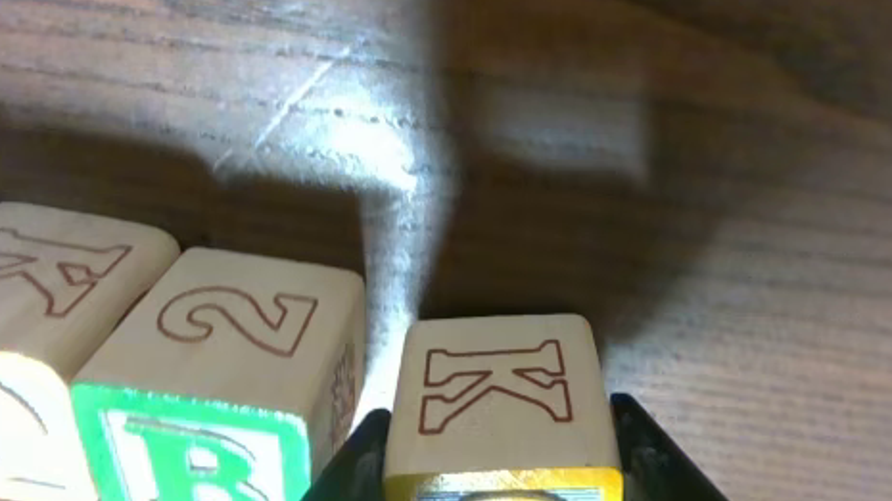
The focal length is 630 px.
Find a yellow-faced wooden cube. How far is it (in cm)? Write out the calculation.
Pixel: (503, 467)
Edges: (388, 444), (614, 444)
Apparent size = 614 - 388 = 226 px
Physical size ≈ 2.8 cm
Depth = focal length × physical size / apparent size = 630 × 2.8 / 226 = 7.8 cm
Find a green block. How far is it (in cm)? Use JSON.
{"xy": [196, 459], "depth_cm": 8.1}
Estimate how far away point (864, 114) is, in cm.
8.2
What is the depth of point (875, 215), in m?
0.089
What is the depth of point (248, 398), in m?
0.077
